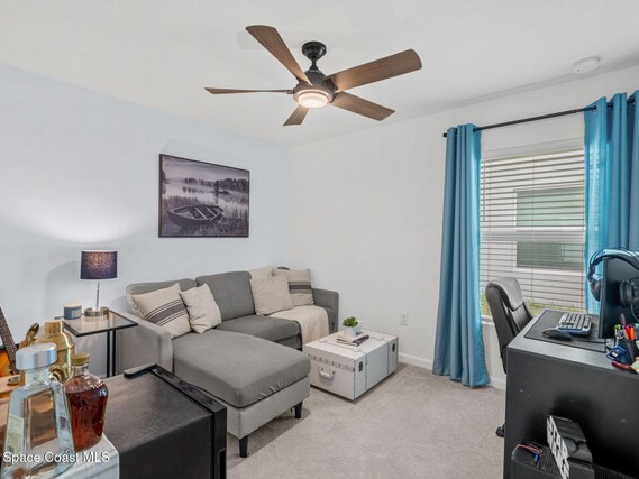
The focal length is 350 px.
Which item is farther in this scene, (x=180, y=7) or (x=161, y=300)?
(x=161, y=300)

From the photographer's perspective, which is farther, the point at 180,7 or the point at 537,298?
the point at 537,298

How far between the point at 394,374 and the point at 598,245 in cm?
190

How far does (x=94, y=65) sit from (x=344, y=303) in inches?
124

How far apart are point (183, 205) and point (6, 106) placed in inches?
57.9

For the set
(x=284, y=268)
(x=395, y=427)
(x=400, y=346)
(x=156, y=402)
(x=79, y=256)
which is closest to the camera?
(x=156, y=402)

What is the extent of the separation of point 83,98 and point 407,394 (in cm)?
354

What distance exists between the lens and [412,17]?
1.88 meters

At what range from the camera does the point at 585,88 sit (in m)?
2.56

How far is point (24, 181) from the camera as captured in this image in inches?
98.6

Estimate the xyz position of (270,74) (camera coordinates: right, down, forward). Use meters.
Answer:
(-0.36, -1.18, 2.50)

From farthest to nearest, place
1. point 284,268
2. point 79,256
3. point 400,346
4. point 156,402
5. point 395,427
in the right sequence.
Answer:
point 284,268
point 400,346
point 79,256
point 395,427
point 156,402

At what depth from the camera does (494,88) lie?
9.00 feet

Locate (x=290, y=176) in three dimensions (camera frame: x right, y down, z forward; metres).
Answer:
(-0.39, -0.84, 4.63)

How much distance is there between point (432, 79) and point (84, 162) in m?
2.81

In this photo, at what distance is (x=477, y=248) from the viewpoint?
9.81 ft

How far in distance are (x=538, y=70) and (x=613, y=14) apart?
24.0 inches

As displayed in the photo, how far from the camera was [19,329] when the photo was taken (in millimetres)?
2513

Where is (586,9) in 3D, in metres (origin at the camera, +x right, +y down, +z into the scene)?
(1.38, -1.19, 1.81)

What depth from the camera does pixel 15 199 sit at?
8.08ft

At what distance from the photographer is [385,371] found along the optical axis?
3.04 meters

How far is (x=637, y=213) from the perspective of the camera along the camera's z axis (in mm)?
2250

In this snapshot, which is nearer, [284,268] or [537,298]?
[537,298]
